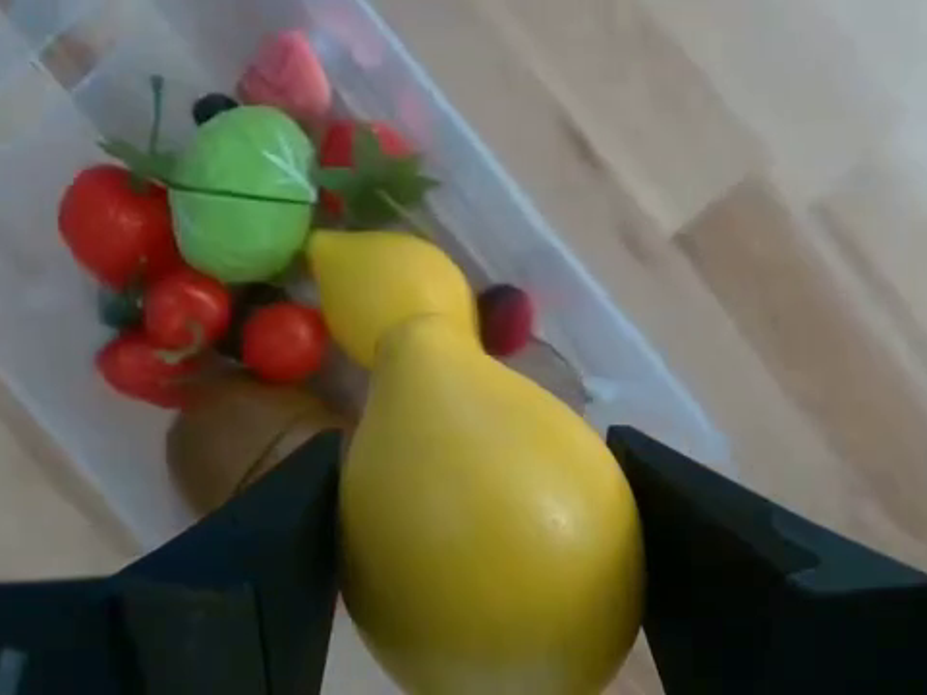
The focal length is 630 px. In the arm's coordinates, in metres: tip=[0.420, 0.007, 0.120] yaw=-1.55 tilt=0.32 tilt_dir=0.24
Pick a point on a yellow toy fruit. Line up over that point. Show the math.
Yellow toy fruit: at (483, 520)
Spot straight below the gripper: (481, 457)
Error right in the picture ~ 0.000 m
Error up in the picture ~ -0.001 m
Picture right, in the arm's axes = (cos(yaw), sin(yaw)) = (cos(-1.55), sin(-1.55)) = (0.021, -1.000)
Picture up, in the arm's axes = (-sin(yaw), cos(yaw)) = (1.000, 0.021)
Move = error right * picture right + error up * picture up = 0.000 * (0.021, -1.000) + (-0.001) * (1.000, 0.021) = (-0.001, 0.000) m
Target = tip + move = (0.420, 0.007) + (-0.001, 0.000) = (0.419, 0.007) m
Distance to move = sqrt((-0.001)**2 + 0.000**2) = 0.001 m
Lined up already (within 0.02 m)? 0.001 < 0.02, so yes
